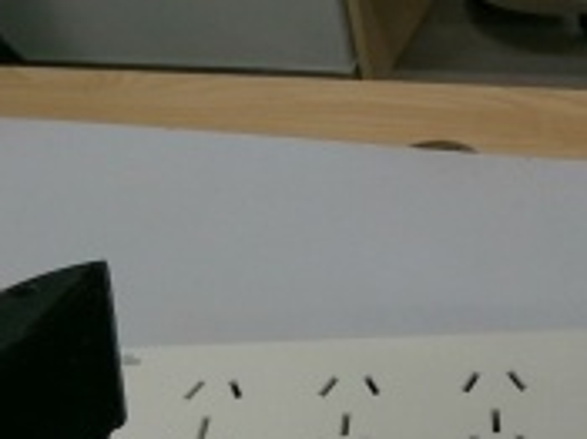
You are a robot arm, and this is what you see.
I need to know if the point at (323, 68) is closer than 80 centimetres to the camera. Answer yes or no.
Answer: no
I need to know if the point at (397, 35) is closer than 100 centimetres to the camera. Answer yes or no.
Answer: no
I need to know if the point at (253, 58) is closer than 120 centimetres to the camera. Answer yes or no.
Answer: no
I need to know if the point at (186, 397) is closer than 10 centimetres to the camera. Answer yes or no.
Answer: no
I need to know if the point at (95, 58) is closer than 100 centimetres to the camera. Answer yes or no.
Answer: no
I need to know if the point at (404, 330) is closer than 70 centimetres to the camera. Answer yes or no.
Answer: yes
